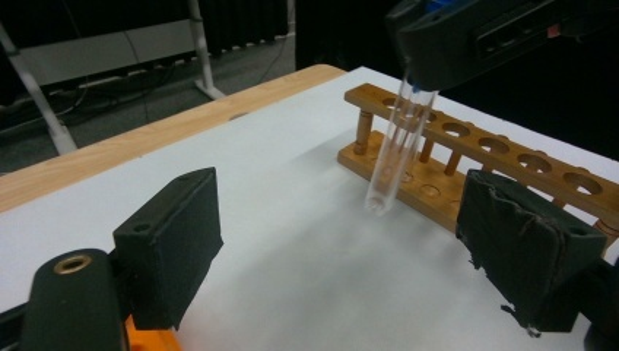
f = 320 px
State how much farther from the camera point (520, 117) is than point (69, 246). I need it in cm. Roughly is fine.

55

Calculate the distance from point (186, 48) to point (421, 250). I need it in cm. Roughly is fine.

174

quick check: point (454, 114) or point (421, 250) closer to cam?

point (421, 250)

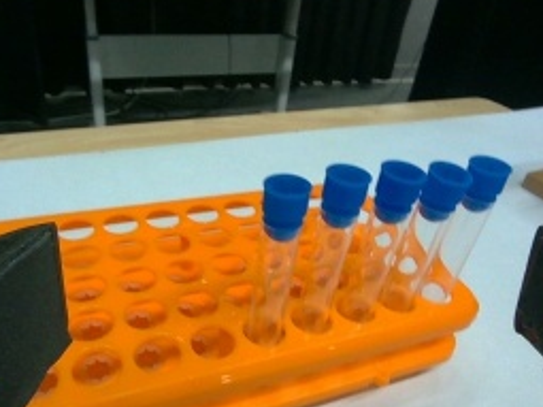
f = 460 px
State how much farther from the camera point (64, 120) is than point (96, 148). I need it in cm. Roughly is fine.

142

Calculate the distance from point (64, 120) to point (346, 299). I need it in cm. Roughly is fine.

192

quick check: point (11, 180) or point (346, 299) closer to cam?

point (346, 299)

